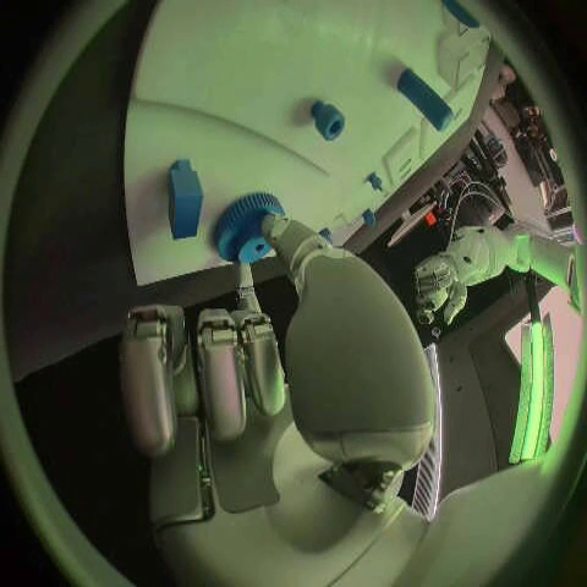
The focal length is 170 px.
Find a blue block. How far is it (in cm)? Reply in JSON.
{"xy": [185, 199], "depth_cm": 5.4}
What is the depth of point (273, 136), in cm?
6.6
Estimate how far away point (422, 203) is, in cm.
112.7
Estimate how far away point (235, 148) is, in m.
0.073
